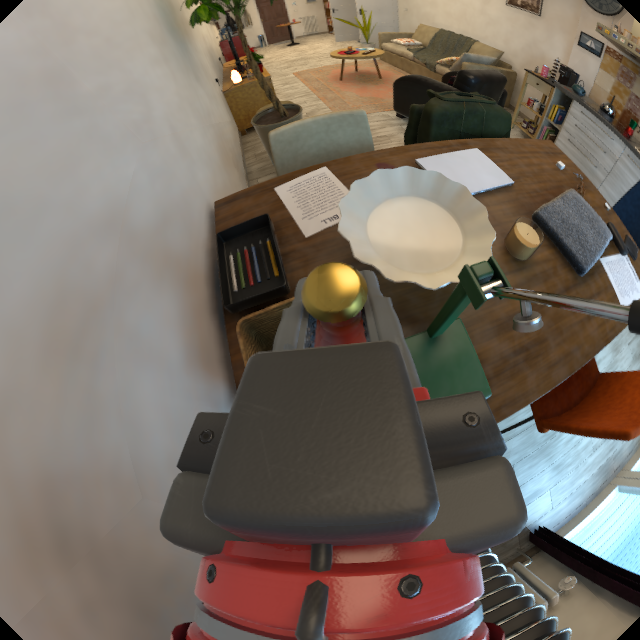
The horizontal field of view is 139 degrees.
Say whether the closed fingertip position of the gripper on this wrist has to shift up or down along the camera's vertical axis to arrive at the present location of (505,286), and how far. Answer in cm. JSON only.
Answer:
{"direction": "up", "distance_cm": 2.2}

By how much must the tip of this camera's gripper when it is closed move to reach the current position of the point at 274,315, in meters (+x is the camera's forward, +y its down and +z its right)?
(0.289, 0.014, -0.091)

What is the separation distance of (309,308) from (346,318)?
0.018 meters

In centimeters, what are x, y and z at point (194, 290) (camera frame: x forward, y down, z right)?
(58.1, -7.1, -30.2)

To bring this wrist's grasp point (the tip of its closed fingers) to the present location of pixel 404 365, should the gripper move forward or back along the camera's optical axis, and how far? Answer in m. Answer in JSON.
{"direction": "back", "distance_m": 0.122}

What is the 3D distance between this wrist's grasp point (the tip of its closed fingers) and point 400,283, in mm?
500

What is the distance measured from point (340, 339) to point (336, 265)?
0.050 m

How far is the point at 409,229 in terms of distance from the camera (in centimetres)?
62.9

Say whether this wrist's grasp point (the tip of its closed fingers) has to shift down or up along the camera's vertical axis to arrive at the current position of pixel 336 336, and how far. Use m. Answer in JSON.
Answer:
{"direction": "down", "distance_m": 0.032}

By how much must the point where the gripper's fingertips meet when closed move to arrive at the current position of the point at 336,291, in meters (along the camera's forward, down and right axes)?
(-0.049, 0.009, -0.004)

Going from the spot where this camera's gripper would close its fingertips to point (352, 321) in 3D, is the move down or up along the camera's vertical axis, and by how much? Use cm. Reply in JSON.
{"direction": "down", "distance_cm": 2.3}

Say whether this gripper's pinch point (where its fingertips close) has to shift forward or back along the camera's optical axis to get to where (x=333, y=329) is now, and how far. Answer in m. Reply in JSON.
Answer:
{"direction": "back", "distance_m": 0.025}

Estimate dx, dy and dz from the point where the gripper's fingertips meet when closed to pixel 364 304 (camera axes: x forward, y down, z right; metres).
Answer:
(-0.041, 0.015, 0.010)

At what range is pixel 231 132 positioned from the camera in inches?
71.52

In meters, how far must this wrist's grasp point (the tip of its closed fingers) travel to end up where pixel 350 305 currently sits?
0.054

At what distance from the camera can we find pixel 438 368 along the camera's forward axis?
1.717ft

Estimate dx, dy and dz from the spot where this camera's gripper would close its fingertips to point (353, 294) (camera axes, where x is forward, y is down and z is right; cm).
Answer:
(-5.1, 1.1, 0.4)

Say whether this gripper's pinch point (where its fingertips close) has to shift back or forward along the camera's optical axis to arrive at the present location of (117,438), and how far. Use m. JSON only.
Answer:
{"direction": "forward", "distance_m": 0.061}

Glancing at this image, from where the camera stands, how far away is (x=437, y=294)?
1.969 feet

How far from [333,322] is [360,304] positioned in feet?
0.048
